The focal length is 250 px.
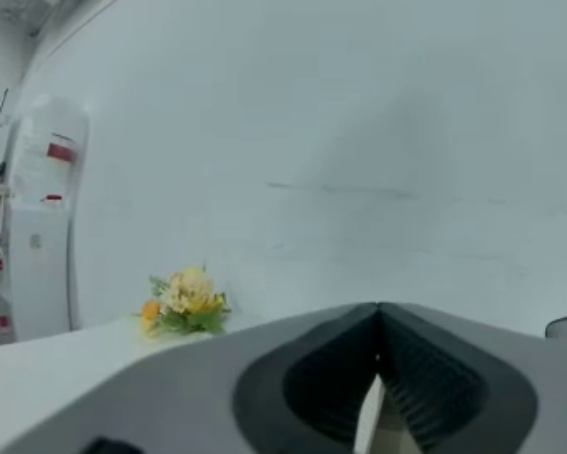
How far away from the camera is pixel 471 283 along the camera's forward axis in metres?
0.37

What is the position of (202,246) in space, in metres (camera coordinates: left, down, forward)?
(0.202, 0.051, 0.658)

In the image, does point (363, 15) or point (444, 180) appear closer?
point (444, 180)

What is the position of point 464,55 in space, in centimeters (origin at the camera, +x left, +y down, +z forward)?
(-35.5, -35.8, 34.8)

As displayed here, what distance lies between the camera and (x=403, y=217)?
428 millimetres

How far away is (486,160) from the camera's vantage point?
0.35 m

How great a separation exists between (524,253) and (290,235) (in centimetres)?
46.7

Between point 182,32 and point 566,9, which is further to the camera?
point 182,32

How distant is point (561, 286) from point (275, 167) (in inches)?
25.32

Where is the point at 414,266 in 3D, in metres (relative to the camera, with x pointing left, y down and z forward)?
(-0.234, 0.081, 0.420)

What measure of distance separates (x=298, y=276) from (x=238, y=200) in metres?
0.22

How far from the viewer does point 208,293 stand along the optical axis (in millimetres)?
511

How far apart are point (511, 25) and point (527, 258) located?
0.53 metres

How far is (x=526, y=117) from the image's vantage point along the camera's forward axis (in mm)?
298

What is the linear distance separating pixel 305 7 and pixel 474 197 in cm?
64.8

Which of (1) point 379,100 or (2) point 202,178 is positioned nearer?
(1) point 379,100

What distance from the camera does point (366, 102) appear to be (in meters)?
0.46

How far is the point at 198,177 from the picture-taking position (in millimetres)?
668

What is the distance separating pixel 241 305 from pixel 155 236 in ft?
1.11

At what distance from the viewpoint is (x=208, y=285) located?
528mm

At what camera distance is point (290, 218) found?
1.772ft
